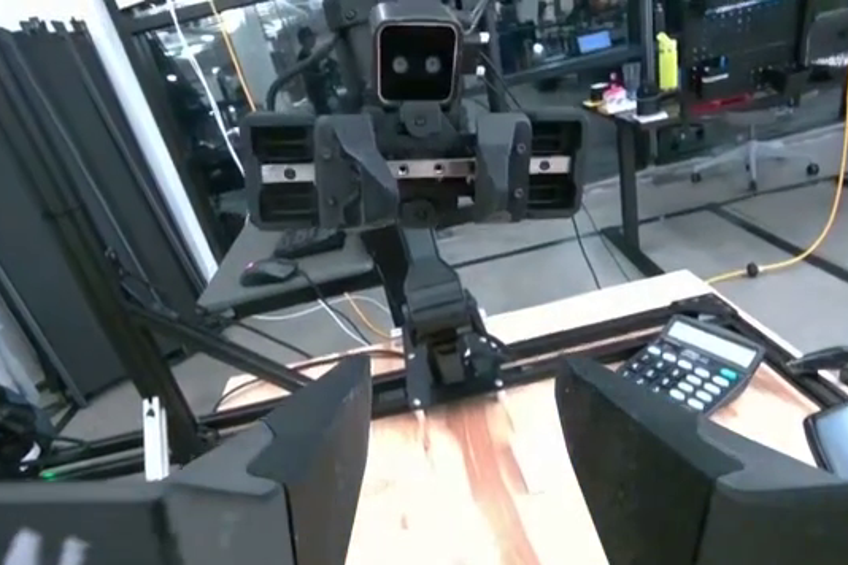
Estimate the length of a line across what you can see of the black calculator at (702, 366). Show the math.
Actual size ≈ 11.1 cm
Edge pixels: (653, 342), (743, 387)
Apparent size = √((743 − 653)² + (387 − 342)²) = 101 px
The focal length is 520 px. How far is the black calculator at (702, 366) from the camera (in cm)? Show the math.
Depth = focal length × actual size ÷ apparent size = 520 × 11.1 ÷ 101 = 57.1 cm
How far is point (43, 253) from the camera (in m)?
2.498
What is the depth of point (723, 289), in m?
2.225
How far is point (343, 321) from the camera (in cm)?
250.3
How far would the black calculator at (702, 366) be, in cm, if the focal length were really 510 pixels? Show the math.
Depth = focal length × actual size ÷ apparent size = 510 × 11.1 ÷ 101 = 56.0 cm
